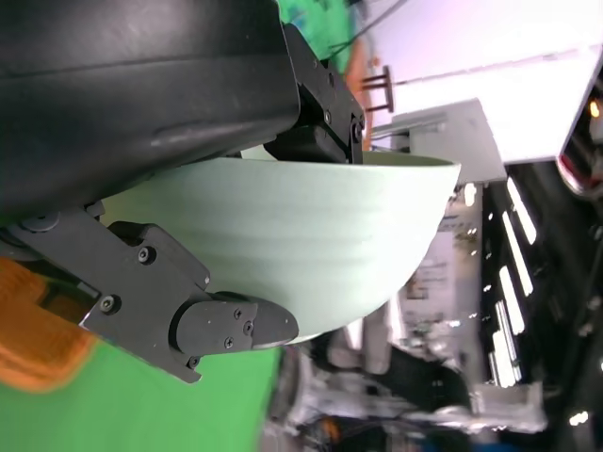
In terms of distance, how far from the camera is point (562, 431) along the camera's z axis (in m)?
4.344

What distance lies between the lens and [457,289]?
5430 mm

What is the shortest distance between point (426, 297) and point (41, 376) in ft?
18.818

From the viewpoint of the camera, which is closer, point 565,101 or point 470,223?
point 565,101

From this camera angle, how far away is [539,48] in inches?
62.02

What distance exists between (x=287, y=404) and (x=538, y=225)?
12.195 feet

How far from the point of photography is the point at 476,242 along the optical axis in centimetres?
537.6

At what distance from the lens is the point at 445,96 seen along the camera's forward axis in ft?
5.917

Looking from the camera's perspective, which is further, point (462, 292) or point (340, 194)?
point (462, 292)

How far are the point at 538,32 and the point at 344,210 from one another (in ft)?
6.249

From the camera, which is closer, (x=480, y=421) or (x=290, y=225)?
(x=290, y=225)

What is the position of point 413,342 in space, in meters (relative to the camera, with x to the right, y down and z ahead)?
(0.630, 0.692, 2.206)

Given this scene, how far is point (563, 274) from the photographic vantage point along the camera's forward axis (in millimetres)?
4087

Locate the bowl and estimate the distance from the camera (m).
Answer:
(311, 245), 0.111 m

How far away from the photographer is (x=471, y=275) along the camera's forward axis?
538.8cm

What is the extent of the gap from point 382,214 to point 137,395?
1.408 ft

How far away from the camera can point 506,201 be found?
4974 millimetres

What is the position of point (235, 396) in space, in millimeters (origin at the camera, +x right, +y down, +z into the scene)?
(-122, 284, 614)
